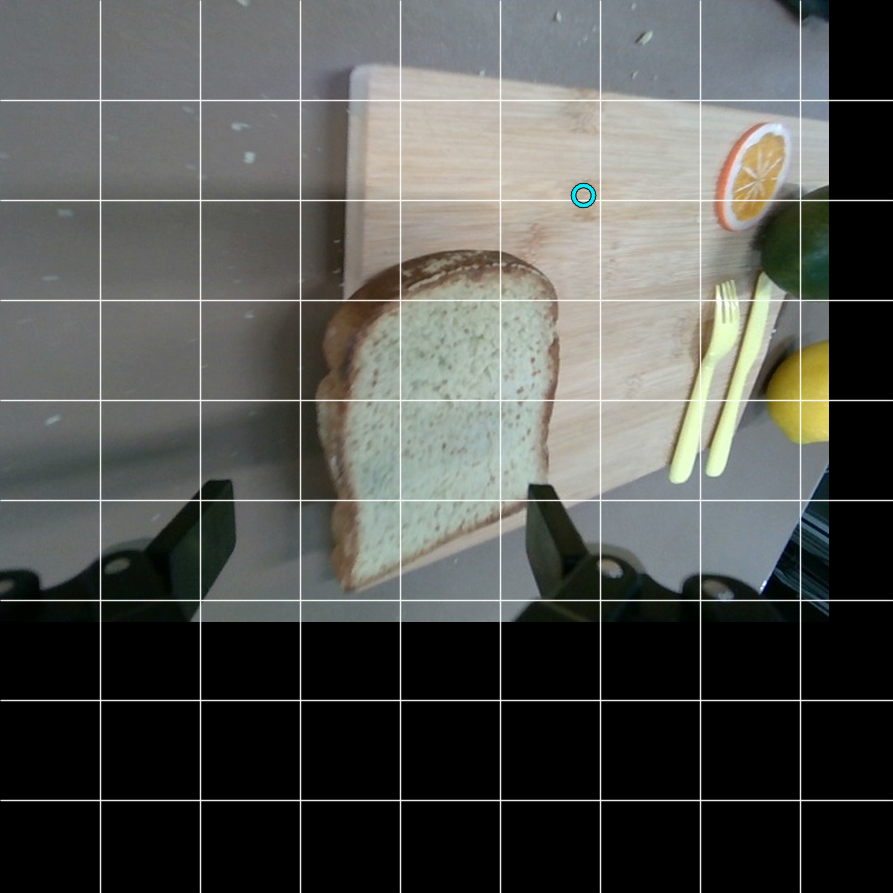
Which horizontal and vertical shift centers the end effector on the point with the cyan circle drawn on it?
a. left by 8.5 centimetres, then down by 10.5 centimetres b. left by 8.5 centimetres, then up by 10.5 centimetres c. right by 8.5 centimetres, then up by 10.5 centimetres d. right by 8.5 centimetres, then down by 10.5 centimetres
c. right by 8.5 centimetres, then up by 10.5 centimetres

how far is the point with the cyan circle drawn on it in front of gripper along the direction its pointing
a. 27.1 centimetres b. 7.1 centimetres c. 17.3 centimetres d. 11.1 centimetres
b. 7.1 centimetres

